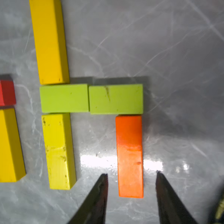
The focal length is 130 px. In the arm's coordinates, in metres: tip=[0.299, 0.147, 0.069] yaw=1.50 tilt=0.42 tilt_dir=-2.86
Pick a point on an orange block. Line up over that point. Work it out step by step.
Orange block: at (128, 147)
Going straight down, the gripper lands at: (133, 155)
Offset right in the image ≈ -0.006 m
Offset up in the image ≈ 0.009 m
Image right, in the arm's axes = (cos(yaw), sin(yaw)) = (cos(1.50), sin(1.50)) = (0.071, 0.997)
Image up, in the arm's axes = (-sin(yaw), cos(yaw)) = (-0.997, 0.071)
Move = offset right × image right + offset up × image up = -0.006 × (0.071, 0.997) + 0.009 × (-0.997, 0.071) = (-0.009, -0.005) m
New position = tip + move = (0.299, 0.147) + (-0.009, -0.005) = (0.290, 0.142) m
Length of the move = √((-0.009)² + (-0.005)²) = 0.010 m
Lined up to begin with (within 0.02 m)? 0.010 < 0.02, so yes
